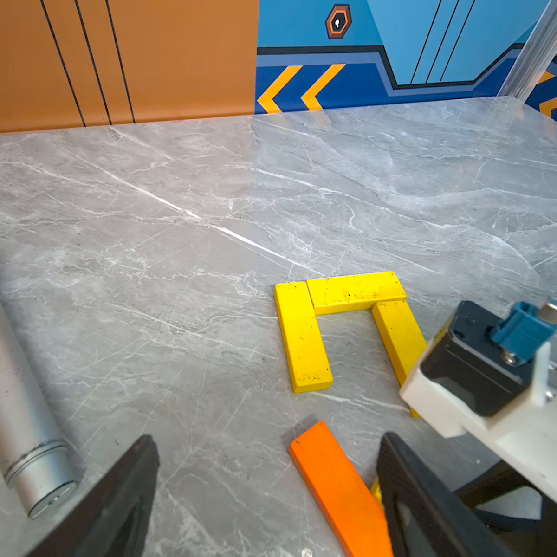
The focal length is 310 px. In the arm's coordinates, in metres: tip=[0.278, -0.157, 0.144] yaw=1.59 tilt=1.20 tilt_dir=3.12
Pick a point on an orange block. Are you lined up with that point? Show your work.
Orange block: at (349, 505)
Spot straight below the gripper: (246, 511)
Offset right in the image ≈ 0.062 m
Offset up in the image ≈ 0.002 m
Image right, in the arm's axes = (cos(yaw), sin(yaw)) = (cos(1.59), sin(1.59)) = (-0.019, 1.000)
Image up, in the arm's axes = (-sin(yaw), cos(yaw)) = (-1.000, -0.019)
Move = offset right * image right + offset up * image up = 0.062 * (-0.019, 1.000) + 0.002 * (-1.000, -0.019) = (-0.003, 0.062) m
Goal = tip + move = (0.278, -0.157) + (-0.003, 0.062) = (0.275, -0.095) m
Length of the move = sqrt((-0.003)^2 + 0.062^2) = 0.062 m
Lined up (within 0.02 m)? 0.062 >= 0.02, so no
